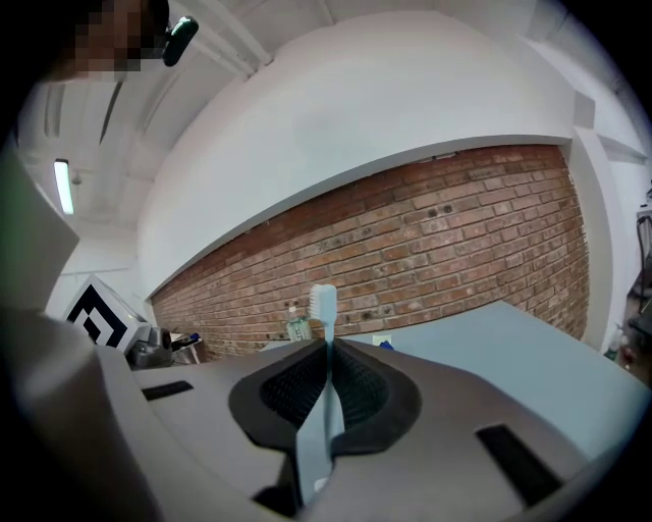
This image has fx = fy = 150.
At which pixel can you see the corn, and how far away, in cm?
Not in the image
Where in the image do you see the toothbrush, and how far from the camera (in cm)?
(323,303), 10.8 cm
